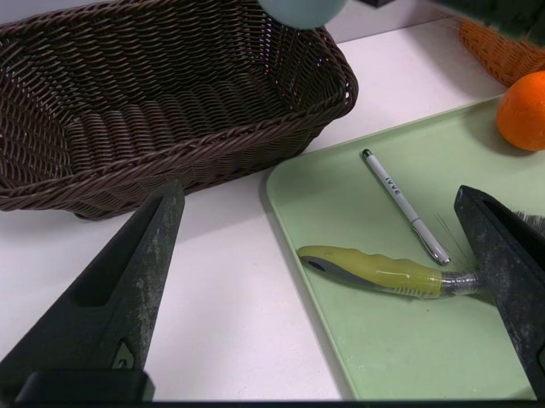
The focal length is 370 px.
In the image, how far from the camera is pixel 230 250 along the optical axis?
33.3 cm

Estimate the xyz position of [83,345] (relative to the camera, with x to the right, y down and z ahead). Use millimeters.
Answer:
(-34, 25, 66)

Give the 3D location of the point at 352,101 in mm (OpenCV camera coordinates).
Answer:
(63, -82, 288)

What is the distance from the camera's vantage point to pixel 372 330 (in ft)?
0.95

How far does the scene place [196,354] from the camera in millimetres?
288

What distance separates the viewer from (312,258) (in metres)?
0.30

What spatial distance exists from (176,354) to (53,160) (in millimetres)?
214

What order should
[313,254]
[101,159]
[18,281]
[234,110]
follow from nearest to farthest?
[313,254], [18,281], [101,159], [234,110]

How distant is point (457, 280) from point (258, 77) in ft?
1.00

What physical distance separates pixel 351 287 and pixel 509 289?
8.87 inches

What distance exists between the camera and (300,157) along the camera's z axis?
0.37 meters

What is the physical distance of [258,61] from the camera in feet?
1.40

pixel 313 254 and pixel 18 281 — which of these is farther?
pixel 18 281

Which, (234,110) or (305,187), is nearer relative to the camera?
(305,187)

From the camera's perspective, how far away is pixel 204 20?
1.237 feet

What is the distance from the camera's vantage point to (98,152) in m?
0.38

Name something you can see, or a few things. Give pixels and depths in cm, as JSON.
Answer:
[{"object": "orange wicker basket", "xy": [506, 53], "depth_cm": 40.0}, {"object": "tray", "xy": [410, 351], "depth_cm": 28.1}, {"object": "white pen", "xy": [404, 204], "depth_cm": 34.1}, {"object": "brown basket", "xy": [97, 142], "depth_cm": 38.7}, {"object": "yellow-green handle", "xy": [382, 272], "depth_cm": 28.7}]

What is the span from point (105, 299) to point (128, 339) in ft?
0.04
